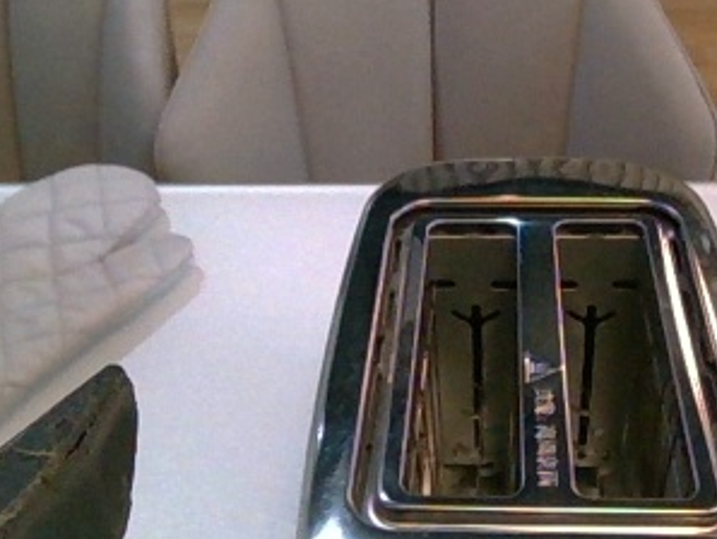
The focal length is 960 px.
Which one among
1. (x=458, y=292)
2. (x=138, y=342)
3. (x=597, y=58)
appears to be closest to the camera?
(x=458, y=292)

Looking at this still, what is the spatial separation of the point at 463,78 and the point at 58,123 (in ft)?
1.363

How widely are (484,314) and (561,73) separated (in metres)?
0.513

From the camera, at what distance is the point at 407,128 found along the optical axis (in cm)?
91.5

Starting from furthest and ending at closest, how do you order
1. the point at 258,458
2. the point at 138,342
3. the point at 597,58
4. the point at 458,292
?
the point at 597,58 > the point at 138,342 > the point at 258,458 > the point at 458,292

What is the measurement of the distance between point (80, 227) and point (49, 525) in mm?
637

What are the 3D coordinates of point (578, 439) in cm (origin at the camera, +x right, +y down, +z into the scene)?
(10.7, 8.2, 46.6)

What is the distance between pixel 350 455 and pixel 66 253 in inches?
16.76

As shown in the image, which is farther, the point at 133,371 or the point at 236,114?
the point at 236,114

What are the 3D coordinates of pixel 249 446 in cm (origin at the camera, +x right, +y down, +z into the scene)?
(-6.1, 10.0, 56.5)

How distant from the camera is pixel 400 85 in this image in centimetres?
90.5

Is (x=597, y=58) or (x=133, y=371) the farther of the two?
(x=597, y=58)

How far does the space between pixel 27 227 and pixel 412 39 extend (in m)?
0.394

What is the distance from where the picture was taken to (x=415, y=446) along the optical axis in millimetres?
316

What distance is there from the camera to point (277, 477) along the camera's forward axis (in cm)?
54.6

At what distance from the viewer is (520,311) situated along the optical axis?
35.4cm

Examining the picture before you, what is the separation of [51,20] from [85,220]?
345 mm

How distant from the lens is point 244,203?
2.529 feet

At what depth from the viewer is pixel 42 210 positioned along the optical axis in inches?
28.20

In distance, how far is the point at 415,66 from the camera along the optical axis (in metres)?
0.904

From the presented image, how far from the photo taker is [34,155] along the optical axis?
3.384ft

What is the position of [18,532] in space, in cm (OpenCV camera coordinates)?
(-2.7, 2.1, 8.1)

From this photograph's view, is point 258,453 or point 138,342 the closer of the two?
point 258,453
